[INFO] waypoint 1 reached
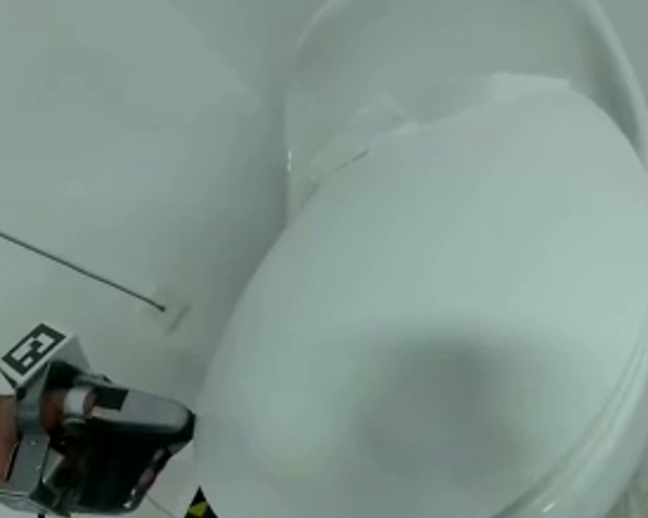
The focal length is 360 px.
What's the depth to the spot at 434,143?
Approximately 359 mm

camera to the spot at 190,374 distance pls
Approximately 873 mm

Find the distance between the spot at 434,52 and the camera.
Approximately 403 mm

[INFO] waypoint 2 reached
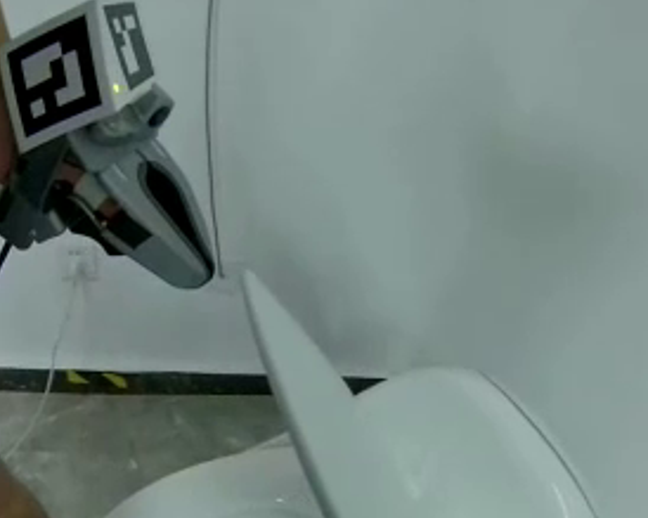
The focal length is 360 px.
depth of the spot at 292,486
Approximately 397 mm

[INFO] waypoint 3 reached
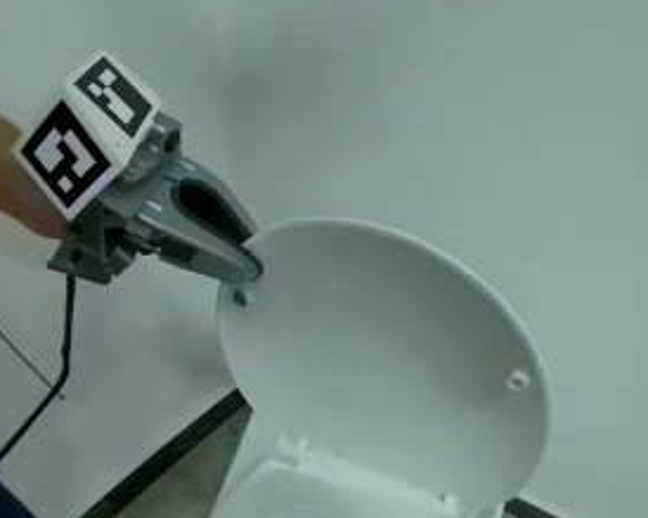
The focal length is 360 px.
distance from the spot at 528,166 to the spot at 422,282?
Approximately 436 mm

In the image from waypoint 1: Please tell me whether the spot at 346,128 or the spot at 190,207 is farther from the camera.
The spot at 190,207

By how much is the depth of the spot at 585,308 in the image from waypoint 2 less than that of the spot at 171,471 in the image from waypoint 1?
221 mm

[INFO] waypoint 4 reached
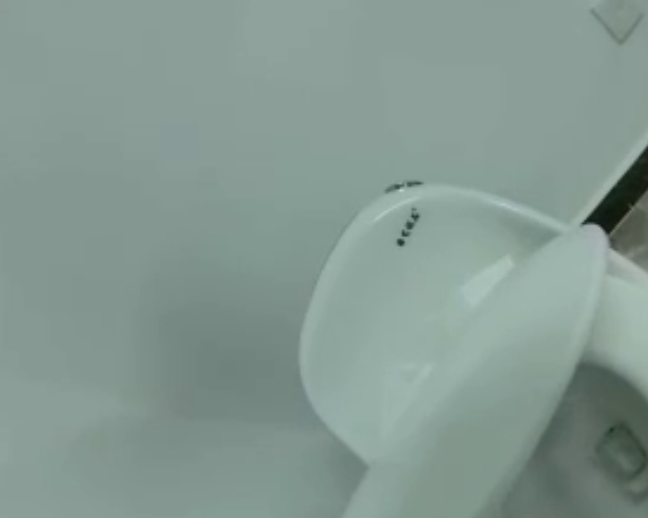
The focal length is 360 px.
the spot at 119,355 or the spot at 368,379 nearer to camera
The spot at 368,379

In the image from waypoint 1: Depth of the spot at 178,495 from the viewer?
Approximately 773 mm

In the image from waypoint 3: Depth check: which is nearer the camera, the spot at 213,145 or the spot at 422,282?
The spot at 422,282

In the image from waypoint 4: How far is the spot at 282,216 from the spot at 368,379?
Approximately 370 mm

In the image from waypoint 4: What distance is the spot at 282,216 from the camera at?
Approximately 723 mm

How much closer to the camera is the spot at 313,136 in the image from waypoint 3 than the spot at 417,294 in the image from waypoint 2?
259 mm

